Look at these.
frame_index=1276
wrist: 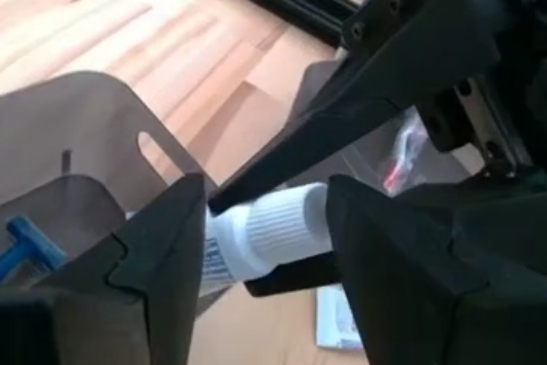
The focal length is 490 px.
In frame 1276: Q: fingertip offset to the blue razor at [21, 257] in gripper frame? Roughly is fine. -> left 0.12 metres, then down 0.10 metres, then forward 0.11 metres
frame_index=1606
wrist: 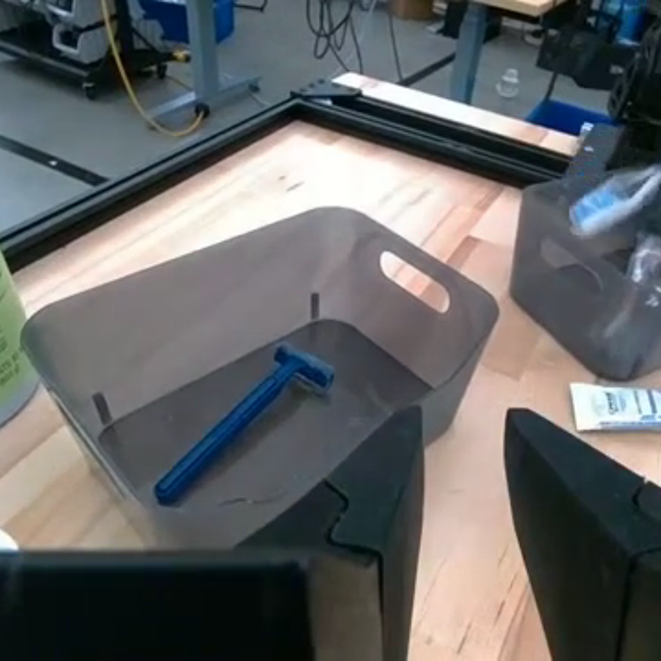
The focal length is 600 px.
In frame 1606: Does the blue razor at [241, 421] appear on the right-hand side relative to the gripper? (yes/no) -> no
